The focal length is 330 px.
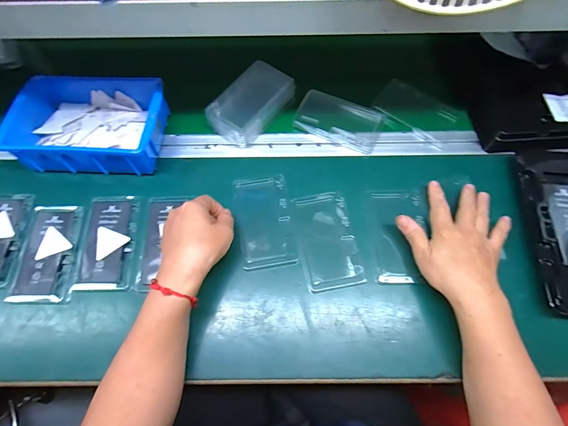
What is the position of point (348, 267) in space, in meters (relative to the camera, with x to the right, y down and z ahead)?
(0.082, 0.070, 0.422)

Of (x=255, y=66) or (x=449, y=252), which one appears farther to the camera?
(x=255, y=66)

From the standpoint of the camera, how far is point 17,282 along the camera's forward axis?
41.2 cm

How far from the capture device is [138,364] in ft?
1.064

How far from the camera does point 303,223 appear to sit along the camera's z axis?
1.448 ft

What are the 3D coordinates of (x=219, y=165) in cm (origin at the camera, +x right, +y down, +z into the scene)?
(-9.5, -7.0, 47.9)

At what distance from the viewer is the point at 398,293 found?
1.356 feet

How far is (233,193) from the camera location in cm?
44.9

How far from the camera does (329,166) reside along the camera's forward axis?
1.588 ft

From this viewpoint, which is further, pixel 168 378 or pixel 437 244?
pixel 437 244

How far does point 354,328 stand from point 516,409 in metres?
0.166

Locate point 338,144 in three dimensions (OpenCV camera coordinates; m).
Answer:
(0.083, -0.106, 0.503)

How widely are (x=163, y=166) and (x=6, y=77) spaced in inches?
14.18

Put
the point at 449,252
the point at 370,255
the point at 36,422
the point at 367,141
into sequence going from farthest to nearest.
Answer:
the point at 36,422 → the point at 367,141 → the point at 370,255 → the point at 449,252

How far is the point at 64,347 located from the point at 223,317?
19.7 cm

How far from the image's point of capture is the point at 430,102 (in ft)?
1.713

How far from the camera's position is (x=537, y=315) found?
16.17 inches

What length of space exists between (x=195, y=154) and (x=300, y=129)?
16.8cm

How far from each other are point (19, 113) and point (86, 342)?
1.062 ft

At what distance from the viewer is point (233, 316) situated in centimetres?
40.6

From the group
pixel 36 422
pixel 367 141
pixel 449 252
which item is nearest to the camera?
pixel 449 252

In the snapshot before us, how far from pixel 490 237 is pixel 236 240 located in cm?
32.1
